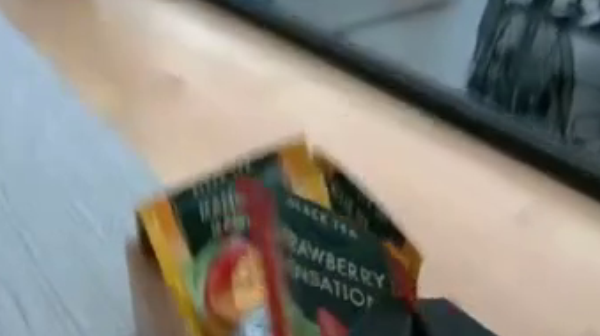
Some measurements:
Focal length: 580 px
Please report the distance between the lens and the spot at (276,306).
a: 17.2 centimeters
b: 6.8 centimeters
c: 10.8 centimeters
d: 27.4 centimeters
a
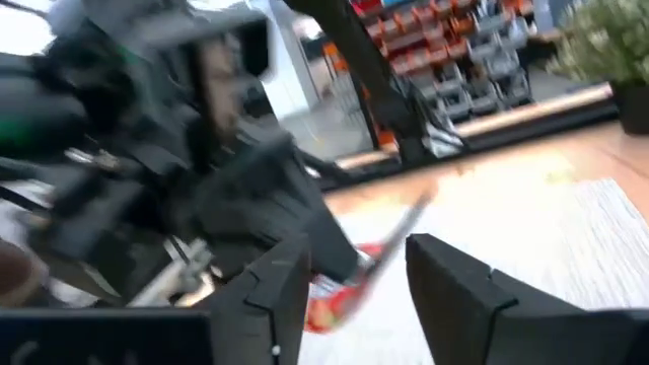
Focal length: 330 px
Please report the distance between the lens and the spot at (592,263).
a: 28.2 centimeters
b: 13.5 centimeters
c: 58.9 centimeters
a
